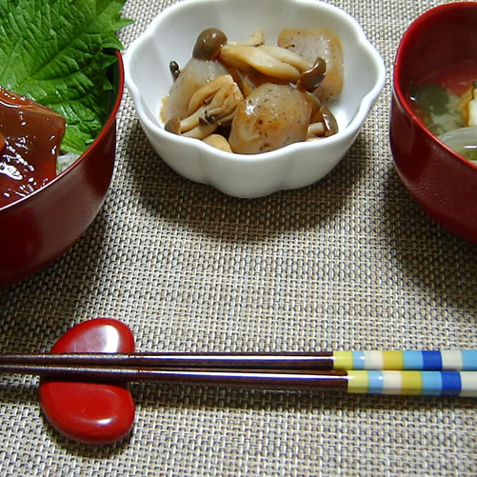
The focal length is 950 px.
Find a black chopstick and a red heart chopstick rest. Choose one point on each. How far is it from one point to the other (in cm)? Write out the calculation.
Black chopstick: at (327, 378), depth ~ 33.7 cm
Red heart chopstick rest: at (90, 399), depth ~ 33.6 cm
Difference in the image plane ~ 8.4 cm
Depth difference = 33.7 - 33.6 = 0.1 cm
Straight-line distance = sqrt(difference in the image plane**2 + depth difference**2) = sqrt(8.4**2 + 0.1**2) = 8.4 cm
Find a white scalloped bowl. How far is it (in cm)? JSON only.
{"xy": [238, 27], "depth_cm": 45.2}
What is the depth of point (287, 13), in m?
0.45
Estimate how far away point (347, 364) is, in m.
0.34
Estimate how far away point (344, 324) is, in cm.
36.3
